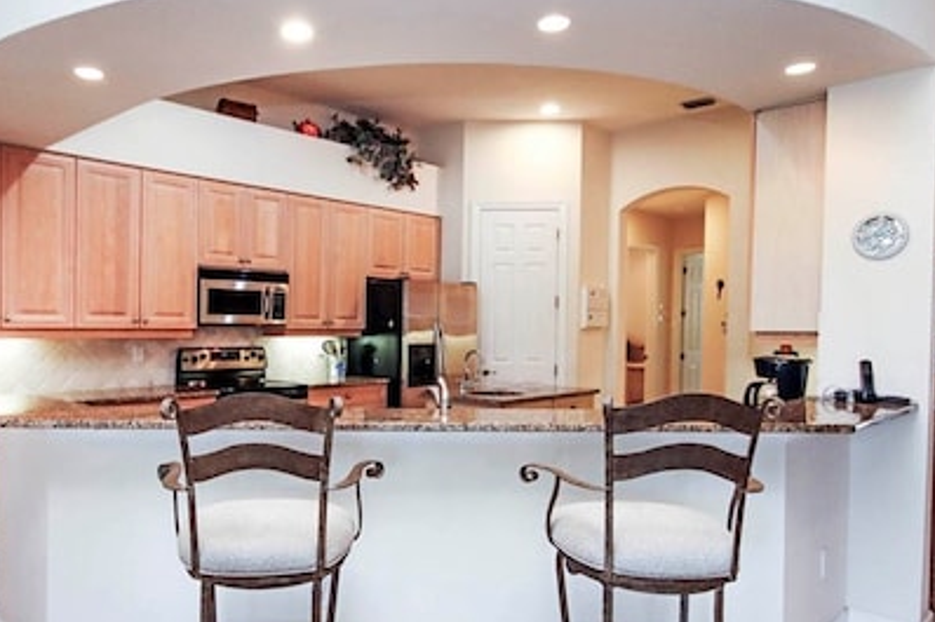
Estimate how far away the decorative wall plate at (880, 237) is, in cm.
321.5
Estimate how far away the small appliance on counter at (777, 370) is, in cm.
330.8
